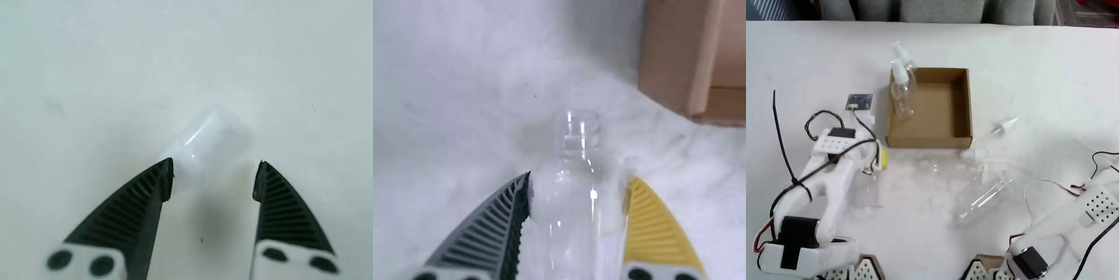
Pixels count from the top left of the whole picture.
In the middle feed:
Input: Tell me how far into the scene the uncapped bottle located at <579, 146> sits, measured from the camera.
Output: 132 millimetres
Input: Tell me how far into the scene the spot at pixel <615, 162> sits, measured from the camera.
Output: 134 millimetres
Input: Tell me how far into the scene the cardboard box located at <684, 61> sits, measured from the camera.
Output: 75 millimetres
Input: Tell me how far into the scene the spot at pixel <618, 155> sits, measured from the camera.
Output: 134 millimetres
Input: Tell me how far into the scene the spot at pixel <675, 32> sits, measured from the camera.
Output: 82 millimetres
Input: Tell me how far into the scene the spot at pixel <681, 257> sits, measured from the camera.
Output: 81 millimetres
